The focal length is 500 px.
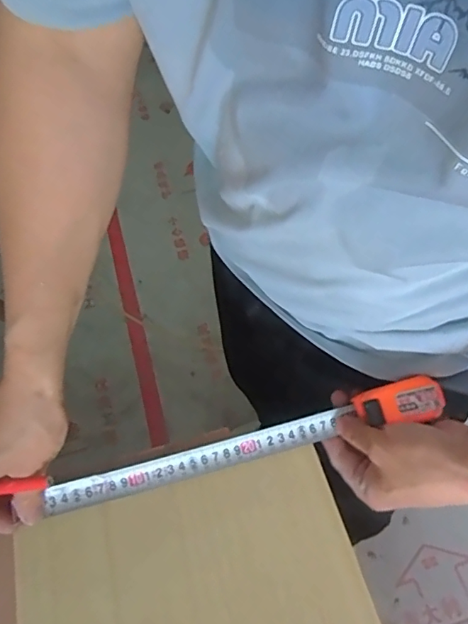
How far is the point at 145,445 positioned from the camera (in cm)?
121.0

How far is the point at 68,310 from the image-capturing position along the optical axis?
366 millimetres

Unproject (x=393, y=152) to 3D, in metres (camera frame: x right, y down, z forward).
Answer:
(0.075, -0.075, 0.235)

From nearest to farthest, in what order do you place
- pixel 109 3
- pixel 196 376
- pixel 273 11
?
pixel 273 11 → pixel 109 3 → pixel 196 376

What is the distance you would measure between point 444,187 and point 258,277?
0.220m

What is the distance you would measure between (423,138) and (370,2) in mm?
60

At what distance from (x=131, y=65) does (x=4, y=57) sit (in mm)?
79

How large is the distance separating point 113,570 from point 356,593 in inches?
7.54

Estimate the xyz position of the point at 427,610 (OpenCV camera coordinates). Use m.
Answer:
(0.402, 0.618, 1.032)

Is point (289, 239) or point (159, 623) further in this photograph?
point (159, 623)

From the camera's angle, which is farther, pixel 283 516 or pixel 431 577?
pixel 431 577

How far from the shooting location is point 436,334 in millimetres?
380

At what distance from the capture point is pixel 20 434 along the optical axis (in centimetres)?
35.8

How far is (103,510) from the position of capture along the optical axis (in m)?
0.414

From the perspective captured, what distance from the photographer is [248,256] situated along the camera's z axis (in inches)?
15.68

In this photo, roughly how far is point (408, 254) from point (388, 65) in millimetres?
109

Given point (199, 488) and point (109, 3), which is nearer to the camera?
point (109, 3)

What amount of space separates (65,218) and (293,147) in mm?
170

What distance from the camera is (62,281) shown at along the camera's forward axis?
1.178 ft

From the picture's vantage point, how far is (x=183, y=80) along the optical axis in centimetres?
30.0

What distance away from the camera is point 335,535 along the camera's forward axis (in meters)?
0.413

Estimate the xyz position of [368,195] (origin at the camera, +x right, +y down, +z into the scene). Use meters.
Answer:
(0.074, -0.064, 0.275)

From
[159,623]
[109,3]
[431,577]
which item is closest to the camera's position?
[109,3]
